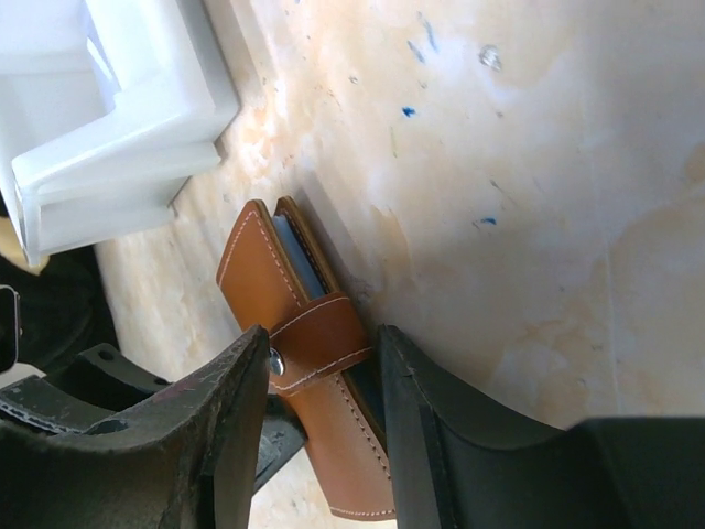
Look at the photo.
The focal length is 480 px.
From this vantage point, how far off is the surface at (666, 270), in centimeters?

8.5 cm

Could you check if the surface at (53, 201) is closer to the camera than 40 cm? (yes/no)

yes

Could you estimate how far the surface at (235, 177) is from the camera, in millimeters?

206 mm

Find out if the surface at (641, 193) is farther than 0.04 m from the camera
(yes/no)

yes

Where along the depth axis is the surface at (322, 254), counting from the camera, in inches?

6.7 in

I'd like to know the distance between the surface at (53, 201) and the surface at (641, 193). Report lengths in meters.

0.185 m

